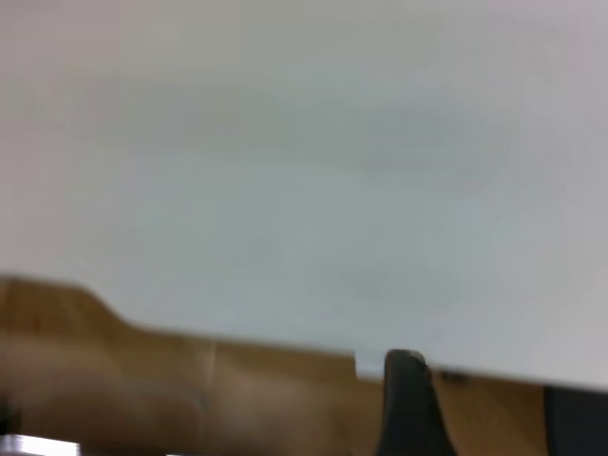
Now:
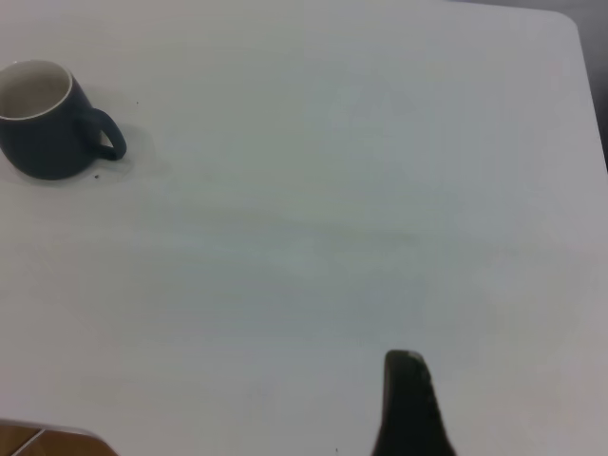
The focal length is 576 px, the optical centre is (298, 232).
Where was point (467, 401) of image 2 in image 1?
[471, 255]
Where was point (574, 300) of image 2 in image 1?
[600, 147]
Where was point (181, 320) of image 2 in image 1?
[165, 166]
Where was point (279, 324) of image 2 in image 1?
[273, 172]
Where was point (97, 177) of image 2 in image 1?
out of view
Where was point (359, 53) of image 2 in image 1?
out of view
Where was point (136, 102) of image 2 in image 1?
out of view
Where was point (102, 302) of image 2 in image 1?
[73, 143]
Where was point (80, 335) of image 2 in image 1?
[53, 181]
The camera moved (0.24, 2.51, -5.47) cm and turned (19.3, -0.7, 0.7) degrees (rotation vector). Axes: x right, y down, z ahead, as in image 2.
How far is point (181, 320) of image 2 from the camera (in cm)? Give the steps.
Match in image 1: (165, 166)
Lens distortion: small
Corrected for the turn = (165, 166) rotated by (-19.3, 0.7, -0.7) degrees = (170, 364)
Parallax in y = 364 - 320 = 44 px
Pixels from centre = 364 - 232 = 132 px
Depth = (focal length · move down - pixels from centre · move ahead) / parallax = (576 · 2.51 - 132 · (-5.47)) / 44 = (1445.76 - (-722.04)) / 44 = 2167.8 / 44 = 49.3 cm
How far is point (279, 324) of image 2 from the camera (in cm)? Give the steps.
Match in image 1: (273, 172)
Lens distortion: small
Corrected for the turn = (273, 172) rotated by (-19.3, 0.7, -0.7) degrees = (280, 369)
Parallax in y = 369 - 324 = 45 px
Pixels from centre = 369 - 232 = 137 px
Depth = (focal length · move down - pixels from centre · move ahead) / parallax = (576 · 2.51 - 137 · (-5.47)) / 45 = (1445.76 - (-749.39)) / 45 = 2195.15 / 45 = 48.8 cm
